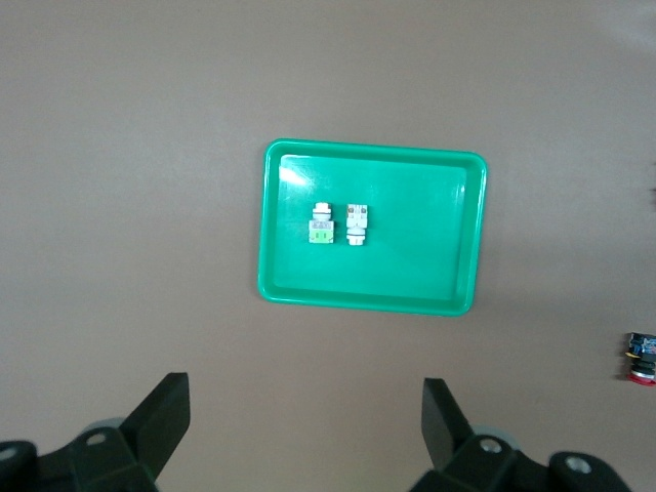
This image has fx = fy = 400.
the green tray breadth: 34.1 centimeters
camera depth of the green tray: 64.1 centimeters
